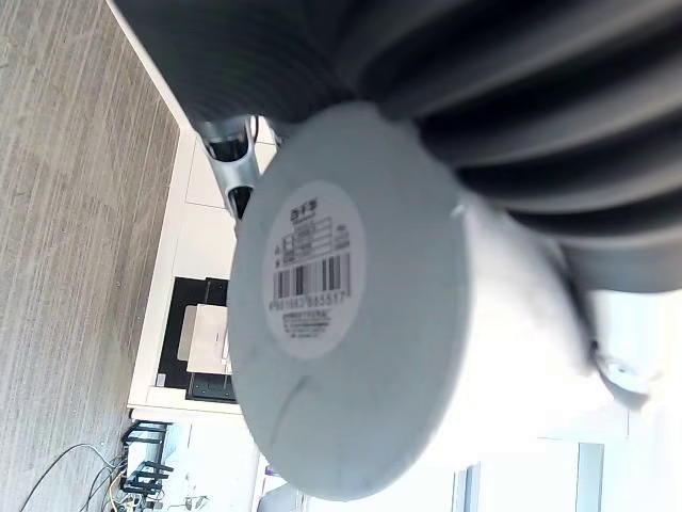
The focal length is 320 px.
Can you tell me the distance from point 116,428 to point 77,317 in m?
0.70

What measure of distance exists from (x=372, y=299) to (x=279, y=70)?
5.5 cm

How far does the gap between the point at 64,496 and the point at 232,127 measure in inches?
69.82

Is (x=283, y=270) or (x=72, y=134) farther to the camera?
(x=72, y=134)

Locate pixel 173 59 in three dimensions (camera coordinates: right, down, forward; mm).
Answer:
(-42, -49, 77)

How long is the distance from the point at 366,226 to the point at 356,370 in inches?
1.19

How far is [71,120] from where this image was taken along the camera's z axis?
1.02m

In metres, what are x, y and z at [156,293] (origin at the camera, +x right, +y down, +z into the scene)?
(-0.993, 0.145, 1.649)

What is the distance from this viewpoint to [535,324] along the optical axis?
6.3 centimetres

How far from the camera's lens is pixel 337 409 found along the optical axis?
0.229 ft

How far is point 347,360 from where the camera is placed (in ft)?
0.23

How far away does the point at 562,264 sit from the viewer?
2.65 inches

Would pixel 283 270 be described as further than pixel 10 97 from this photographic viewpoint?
No

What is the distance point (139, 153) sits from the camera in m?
1.40

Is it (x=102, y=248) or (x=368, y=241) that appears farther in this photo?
(x=102, y=248)

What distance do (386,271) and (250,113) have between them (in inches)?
2.32

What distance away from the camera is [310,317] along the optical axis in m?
0.08

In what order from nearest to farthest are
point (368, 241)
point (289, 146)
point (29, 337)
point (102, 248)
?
point (368, 241) → point (289, 146) → point (29, 337) → point (102, 248)

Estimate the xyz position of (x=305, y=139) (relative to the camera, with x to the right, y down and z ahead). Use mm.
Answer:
(-12, -33, 84)

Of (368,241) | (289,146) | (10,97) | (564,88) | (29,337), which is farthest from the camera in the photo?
(29,337)

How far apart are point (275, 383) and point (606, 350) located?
78 millimetres

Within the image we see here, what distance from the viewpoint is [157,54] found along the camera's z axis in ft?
0.25

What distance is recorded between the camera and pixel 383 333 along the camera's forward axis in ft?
0.21
